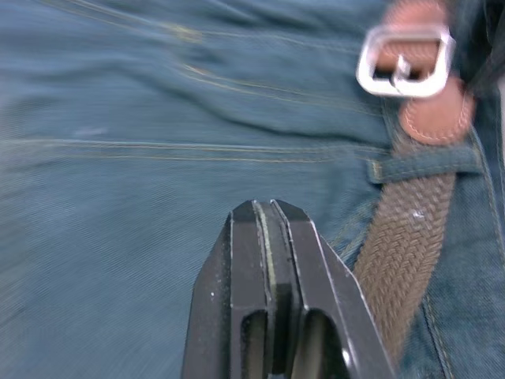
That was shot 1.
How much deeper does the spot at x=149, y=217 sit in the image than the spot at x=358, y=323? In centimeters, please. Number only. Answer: 11.4
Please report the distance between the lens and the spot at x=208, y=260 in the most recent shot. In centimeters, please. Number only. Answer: 6.7
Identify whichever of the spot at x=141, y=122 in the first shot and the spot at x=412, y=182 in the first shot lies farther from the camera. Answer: spot at x=141, y=122 in the first shot
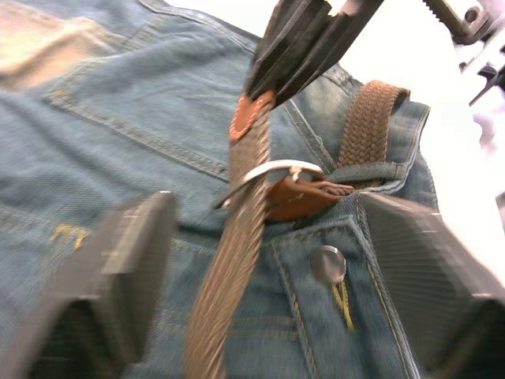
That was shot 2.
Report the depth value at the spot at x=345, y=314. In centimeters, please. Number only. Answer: 14.7
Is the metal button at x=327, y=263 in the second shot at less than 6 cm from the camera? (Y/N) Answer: N
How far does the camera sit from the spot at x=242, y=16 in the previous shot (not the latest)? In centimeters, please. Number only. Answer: 20.9
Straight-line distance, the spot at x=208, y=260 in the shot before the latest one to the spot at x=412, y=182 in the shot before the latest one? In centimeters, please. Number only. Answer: 12.6
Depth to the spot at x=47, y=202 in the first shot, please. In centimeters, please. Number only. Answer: 17.1
